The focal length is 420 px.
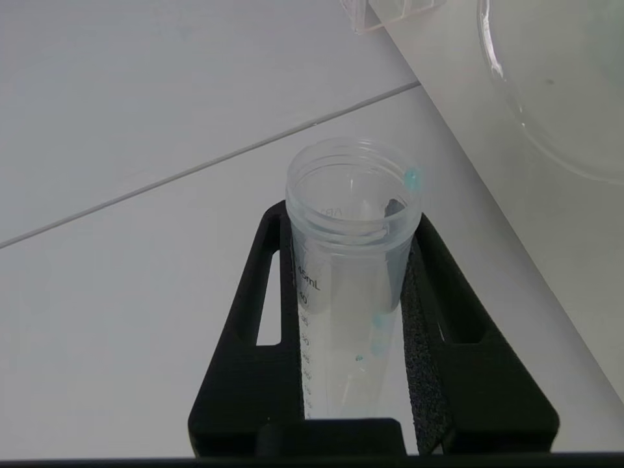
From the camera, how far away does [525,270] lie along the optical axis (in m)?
0.35

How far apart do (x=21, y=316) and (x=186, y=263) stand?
0.15 m

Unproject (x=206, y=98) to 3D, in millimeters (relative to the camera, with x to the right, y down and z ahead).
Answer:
(-105, -135, 416)

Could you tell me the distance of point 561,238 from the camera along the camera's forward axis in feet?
1.06

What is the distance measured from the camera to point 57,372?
33.8cm

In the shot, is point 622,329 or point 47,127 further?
point 47,127

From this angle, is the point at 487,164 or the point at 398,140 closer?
the point at 487,164

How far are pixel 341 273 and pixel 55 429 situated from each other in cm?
33.0

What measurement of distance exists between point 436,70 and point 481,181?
0.352 feet

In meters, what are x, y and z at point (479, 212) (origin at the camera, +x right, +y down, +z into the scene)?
(0.149, -0.019, 0.372)

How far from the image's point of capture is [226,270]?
0.36 m

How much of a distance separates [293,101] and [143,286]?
0.730ft

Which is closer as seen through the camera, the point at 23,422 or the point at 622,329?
the point at 622,329

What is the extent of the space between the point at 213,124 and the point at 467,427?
388 millimetres

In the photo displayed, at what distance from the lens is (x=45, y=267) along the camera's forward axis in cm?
36.7

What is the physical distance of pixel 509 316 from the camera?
340 mm

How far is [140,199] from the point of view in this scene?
15.16 inches

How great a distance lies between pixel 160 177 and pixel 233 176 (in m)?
0.07

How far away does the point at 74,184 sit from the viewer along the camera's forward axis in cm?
39.0

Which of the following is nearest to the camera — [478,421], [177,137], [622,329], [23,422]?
[478,421]

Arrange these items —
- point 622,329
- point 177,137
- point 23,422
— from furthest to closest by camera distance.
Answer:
point 177,137 > point 23,422 > point 622,329

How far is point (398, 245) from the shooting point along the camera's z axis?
0.10 meters

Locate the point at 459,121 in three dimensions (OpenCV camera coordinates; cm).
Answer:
(13.1, -10.0, 37.0)
